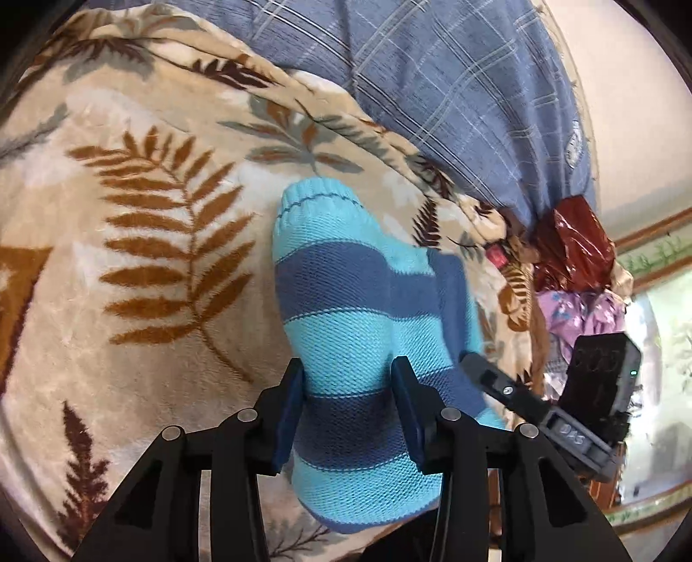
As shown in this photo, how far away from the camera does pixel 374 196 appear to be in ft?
1.146

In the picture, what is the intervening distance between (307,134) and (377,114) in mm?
158

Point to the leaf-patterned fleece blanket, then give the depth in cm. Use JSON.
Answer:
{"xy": [143, 242], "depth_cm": 13.9}

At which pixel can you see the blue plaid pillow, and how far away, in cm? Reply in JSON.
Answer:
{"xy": [454, 87], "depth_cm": 33.6}

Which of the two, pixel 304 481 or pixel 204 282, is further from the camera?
pixel 204 282

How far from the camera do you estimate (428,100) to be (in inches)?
13.98

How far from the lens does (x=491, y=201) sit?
0.563 m

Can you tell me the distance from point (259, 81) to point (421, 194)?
33.8 cm

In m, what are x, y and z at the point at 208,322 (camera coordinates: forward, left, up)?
(0.160, 0.093, -0.018)

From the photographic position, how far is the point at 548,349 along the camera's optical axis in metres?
0.618

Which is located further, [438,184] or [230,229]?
[438,184]

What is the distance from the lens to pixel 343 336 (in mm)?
120

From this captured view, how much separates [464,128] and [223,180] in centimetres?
44.8

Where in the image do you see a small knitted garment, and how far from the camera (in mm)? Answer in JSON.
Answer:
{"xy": [355, 329], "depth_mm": 122}

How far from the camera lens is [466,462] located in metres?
0.055

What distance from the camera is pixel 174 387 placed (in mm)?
132

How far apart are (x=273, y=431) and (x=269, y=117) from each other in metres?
0.316

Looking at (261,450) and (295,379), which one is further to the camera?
(295,379)

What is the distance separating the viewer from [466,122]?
1.298 ft

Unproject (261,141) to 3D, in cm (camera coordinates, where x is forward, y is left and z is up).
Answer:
(23.6, 9.1, 15.9)
